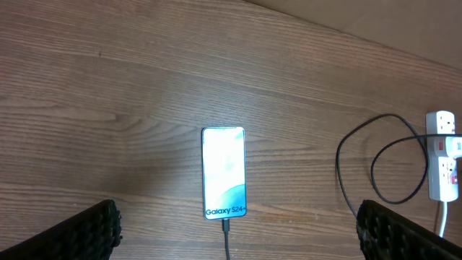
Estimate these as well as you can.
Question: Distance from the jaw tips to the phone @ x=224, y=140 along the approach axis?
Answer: 291mm.

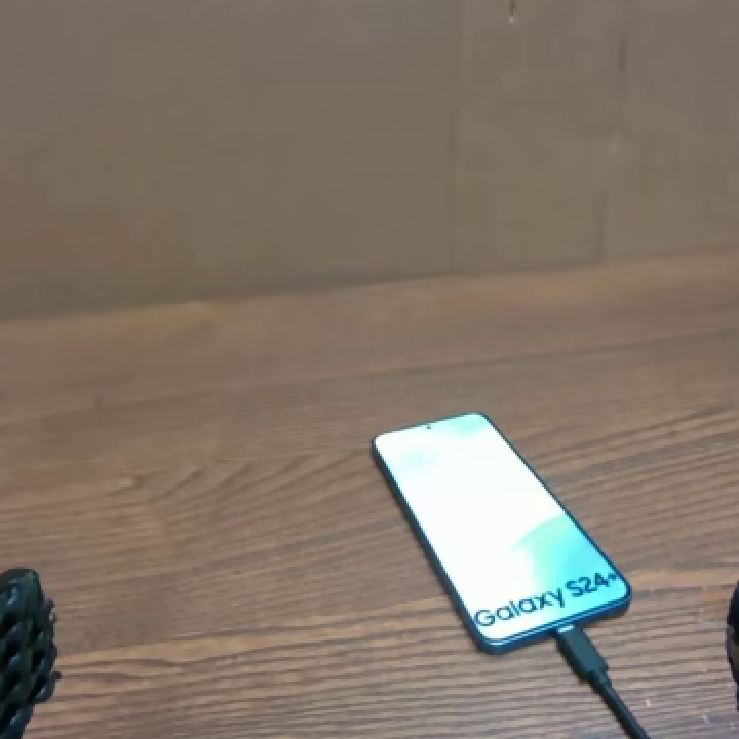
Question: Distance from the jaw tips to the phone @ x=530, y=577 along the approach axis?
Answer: 160mm.

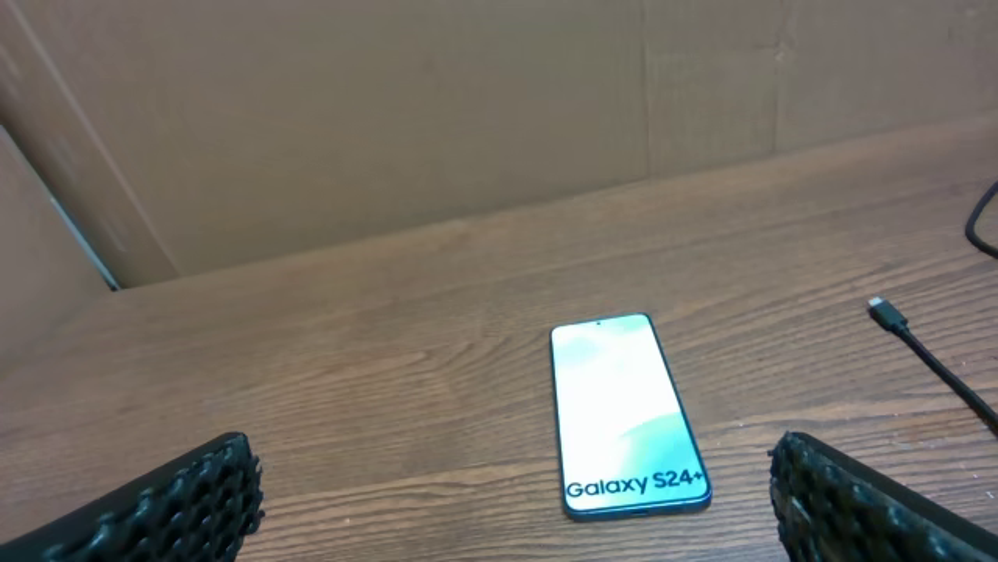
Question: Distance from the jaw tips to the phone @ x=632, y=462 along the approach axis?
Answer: 132mm.

